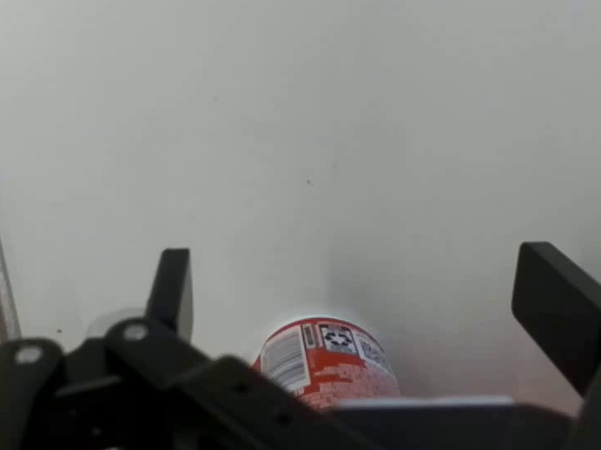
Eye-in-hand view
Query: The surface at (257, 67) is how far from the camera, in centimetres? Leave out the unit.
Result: 20.9
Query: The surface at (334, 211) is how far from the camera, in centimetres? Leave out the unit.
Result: 22.7
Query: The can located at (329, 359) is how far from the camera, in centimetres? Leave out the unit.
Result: 21.4
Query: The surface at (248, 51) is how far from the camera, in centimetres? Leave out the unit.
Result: 20.7
